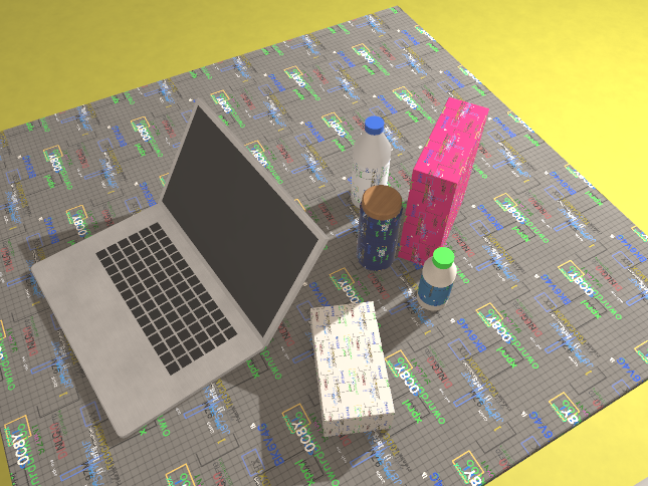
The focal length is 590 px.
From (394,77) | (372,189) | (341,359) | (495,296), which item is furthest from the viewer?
(394,77)

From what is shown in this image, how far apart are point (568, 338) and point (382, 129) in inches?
16.90

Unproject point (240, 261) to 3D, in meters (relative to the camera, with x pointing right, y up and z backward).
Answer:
(-0.125, -0.028, -0.892)

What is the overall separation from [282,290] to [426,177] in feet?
0.838

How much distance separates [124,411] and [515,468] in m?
1.178

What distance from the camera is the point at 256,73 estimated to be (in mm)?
1264

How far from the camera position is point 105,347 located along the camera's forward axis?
0.872 metres

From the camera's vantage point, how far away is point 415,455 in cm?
79.0

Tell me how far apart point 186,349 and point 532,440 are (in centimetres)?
50.5

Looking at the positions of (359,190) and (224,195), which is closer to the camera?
(224,195)

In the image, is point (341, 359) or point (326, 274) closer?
point (341, 359)

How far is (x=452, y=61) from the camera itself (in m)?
1.289

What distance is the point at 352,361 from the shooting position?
0.804 meters

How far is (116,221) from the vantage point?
1027mm

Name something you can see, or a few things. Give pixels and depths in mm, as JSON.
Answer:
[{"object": "bottle", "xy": [437, 279], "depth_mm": 854}, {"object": "jar", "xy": [379, 227], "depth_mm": 864}, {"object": "box", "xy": [351, 370], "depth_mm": 797}]

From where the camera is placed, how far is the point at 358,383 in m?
0.786

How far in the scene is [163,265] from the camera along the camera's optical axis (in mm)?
957

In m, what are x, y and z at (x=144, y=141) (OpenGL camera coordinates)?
(-0.346, 0.197, -1.143)
